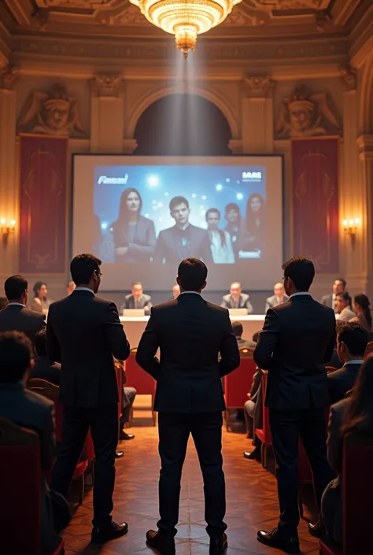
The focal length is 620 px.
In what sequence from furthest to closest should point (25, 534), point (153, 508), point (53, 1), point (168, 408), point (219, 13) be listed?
point (53, 1)
point (219, 13)
point (153, 508)
point (168, 408)
point (25, 534)

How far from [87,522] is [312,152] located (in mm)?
8418

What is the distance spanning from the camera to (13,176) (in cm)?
1053

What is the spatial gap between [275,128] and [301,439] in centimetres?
837

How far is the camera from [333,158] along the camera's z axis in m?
10.7

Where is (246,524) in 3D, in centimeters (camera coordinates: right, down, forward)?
(34, 142, 356)

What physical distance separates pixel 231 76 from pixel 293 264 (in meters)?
8.33

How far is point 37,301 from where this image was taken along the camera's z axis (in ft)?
29.5

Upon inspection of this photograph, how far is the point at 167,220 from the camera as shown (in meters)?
10.6

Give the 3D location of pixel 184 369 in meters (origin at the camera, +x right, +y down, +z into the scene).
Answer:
(-0.01, 0.45, 3.06)

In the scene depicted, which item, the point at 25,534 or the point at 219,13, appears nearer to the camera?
the point at 25,534

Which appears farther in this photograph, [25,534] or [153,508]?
[153,508]

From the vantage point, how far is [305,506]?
3.92 m

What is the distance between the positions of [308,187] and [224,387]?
17.6 ft

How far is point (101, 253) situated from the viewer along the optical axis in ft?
34.7

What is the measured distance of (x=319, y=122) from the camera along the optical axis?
10.7 meters

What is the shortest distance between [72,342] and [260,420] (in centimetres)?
242

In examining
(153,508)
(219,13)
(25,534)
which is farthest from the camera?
(219,13)

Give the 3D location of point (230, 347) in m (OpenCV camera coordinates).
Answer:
(0.22, 0.35, 3.14)

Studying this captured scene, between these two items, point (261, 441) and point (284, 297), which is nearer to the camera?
point (261, 441)

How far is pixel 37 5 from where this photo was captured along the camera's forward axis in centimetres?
980

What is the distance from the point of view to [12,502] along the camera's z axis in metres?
2.13

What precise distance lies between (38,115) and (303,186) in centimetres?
472
